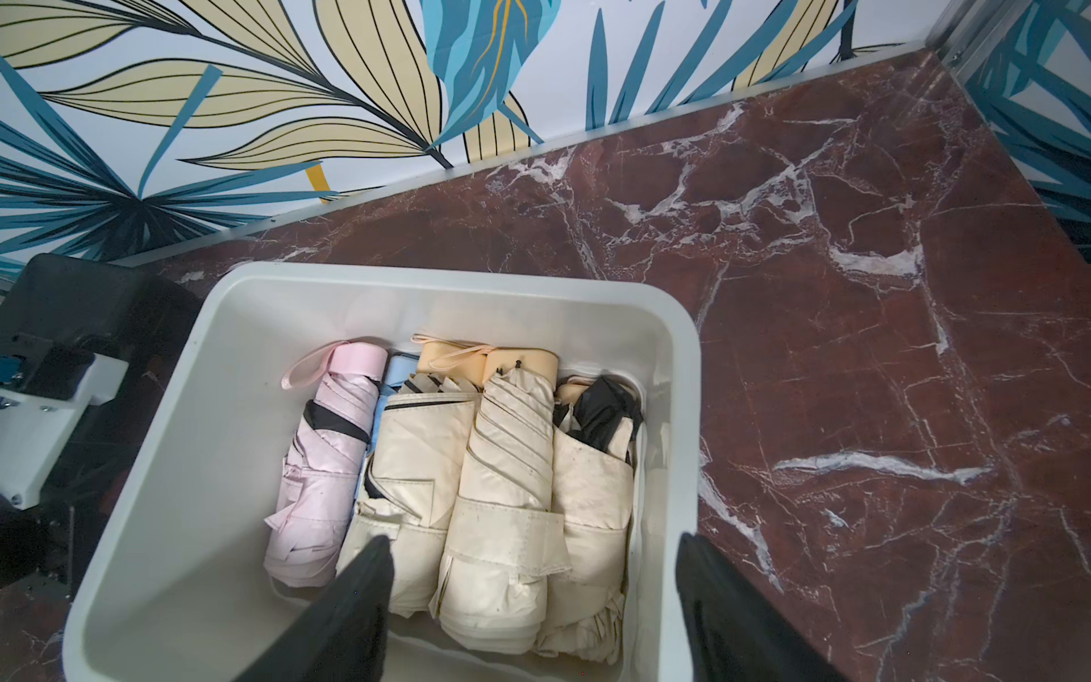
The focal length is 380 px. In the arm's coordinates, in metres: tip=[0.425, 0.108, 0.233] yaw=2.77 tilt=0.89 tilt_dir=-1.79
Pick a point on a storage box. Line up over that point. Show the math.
Storage box: at (179, 612)
Spot straight below the gripper: (586, 531)
Error right in the image ≈ -0.232 m
Error up in the image ≈ -0.040 m
Image right, in the arm's axes = (cos(yaw), sin(yaw)) = (cos(2.77), sin(2.77)) = (-0.932, 0.363)
Image up, in the arm's axes = (-sin(yaw), cos(yaw)) = (-0.363, -0.932)
Move = error right × image right + error up × image up = -0.232 × (-0.932, 0.363) + (-0.040) × (-0.363, -0.932) = (0.231, -0.047) m
New position = tip + move = (0.425, 0.108) + (0.231, -0.047) = (0.656, 0.061) m
Length of the move = √(0.231² + (-0.047)²) = 0.236 m
Lined up already (within 0.02 m)? 0.236 ≥ 0.02, so no
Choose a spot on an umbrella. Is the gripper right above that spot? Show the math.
Umbrella: at (324, 460)
Spot straight below the gripper: (586, 531)
Error right in the image ≈ -0.177 m
Error up in the image ≈ 0.041 m
Image right, in the arm's axes = (cos(yaw), sin(yaw)) = (cos(2.77), sin(2.77)) = (-0.932, 0.363)
Image up, in the arm's axes = (-sin(yaw), cos(yaw)) = (-0.363, -0.932)
Move = error right × image right + error up × image up = -0.177 × (-0.932, 0.363) + 0.041 × (-0.363, -0.932) = (0.150, -0.102) m
New position = tip + move = (0.425, 0.108) + (0.150, -0.102) = (0.575, 0.006) m
Length of the move = √(0.150² + (-0.102)²) = 0.181 m
Lined up (within 0.02 m)? 0.181 ≥ 0.02, so no
